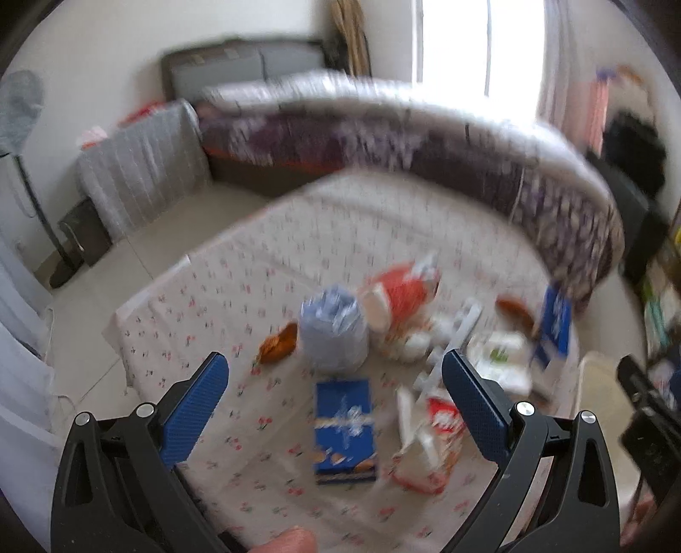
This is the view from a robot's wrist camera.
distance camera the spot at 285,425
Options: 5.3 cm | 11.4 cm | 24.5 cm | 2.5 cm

24.5 cm

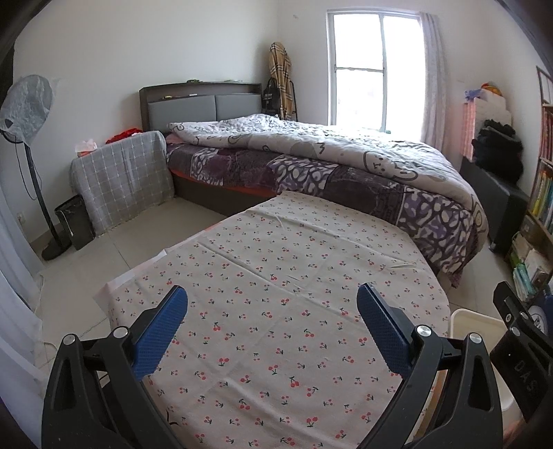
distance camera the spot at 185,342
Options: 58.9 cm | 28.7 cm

28.7 cm

